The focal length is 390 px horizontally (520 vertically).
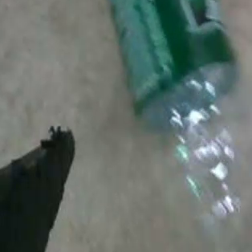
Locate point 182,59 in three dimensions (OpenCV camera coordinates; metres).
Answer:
(0.028, -0.024, 0.187)

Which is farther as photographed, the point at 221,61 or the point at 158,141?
the point at 158,141

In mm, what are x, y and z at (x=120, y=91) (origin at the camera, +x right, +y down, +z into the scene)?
(-3, -16, 249)

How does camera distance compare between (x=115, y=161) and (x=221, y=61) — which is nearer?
(x=221, y=61)

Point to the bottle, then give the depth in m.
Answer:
(175,29), 0.190 m

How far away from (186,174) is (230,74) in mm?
54

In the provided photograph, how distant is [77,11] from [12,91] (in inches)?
2.21

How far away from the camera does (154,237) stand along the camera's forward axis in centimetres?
22.0

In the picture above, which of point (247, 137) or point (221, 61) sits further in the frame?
point (247, 137)

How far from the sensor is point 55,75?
0.257m

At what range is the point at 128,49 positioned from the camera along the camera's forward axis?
20.3 centimetres

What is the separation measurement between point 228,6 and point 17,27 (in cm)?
13.8

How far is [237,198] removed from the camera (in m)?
0.220

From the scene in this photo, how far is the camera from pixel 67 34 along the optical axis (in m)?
0.264

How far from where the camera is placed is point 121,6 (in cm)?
20.5

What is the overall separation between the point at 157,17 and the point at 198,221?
8.9cm

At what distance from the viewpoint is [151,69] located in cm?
19.2

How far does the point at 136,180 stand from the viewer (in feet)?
0.756
